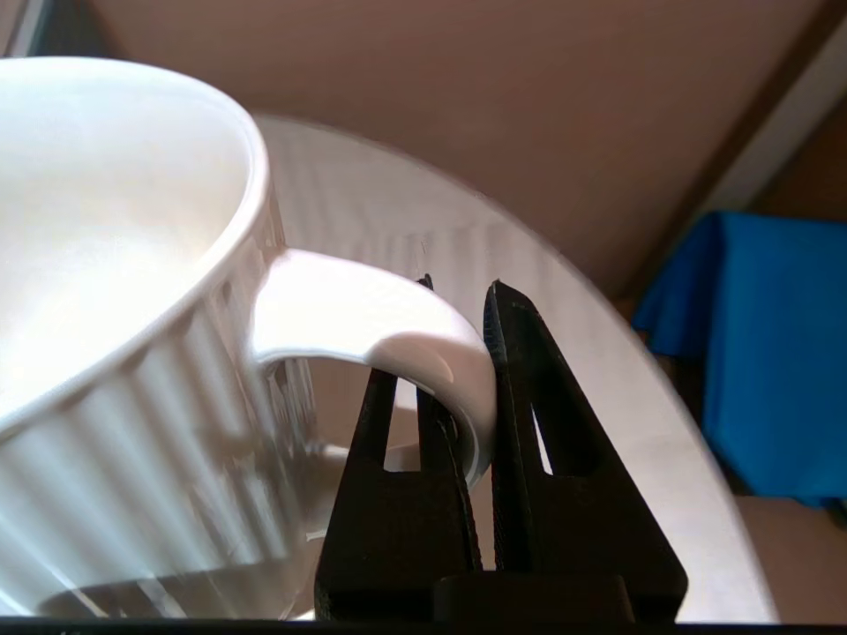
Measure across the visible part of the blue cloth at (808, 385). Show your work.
Actual size ~ 25.2 cm
Edges: (805, 503), (814, 221)
Size in the image = sqrt((814 - 805)**2 + (503 - 221)**2) = 282 px
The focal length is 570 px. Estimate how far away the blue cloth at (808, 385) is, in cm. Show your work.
Distance = focal length * actual size / size in the image = 570 * 25.2 / 282 = 50.9 cm
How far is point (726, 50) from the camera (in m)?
0.425
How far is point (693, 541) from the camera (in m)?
0.226
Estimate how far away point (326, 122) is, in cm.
42.1
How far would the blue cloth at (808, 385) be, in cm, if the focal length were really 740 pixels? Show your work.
Distance = focal length * actual size / size in the image = 740 * 25.2 / 282 = 66.1 cm
